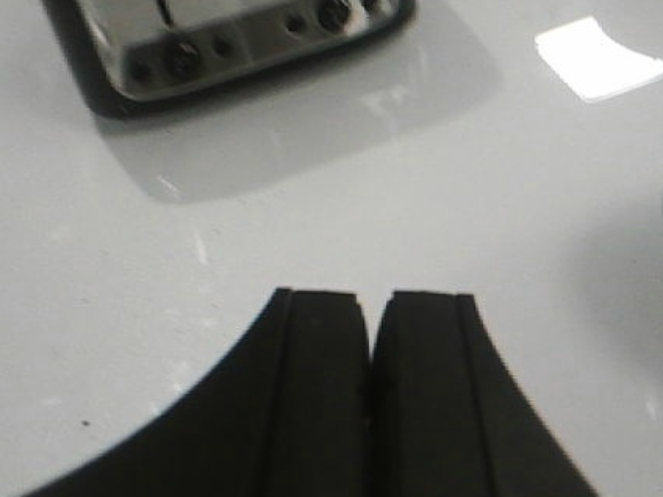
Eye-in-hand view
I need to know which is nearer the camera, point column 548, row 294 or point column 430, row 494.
That's point column 430, row 494.
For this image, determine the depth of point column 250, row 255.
470 mm or so.
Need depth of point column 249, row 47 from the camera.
547 mm.
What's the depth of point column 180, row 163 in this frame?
Roughly 542 mm.
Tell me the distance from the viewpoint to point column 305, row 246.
Roughly 467 mm from the viewpoint.
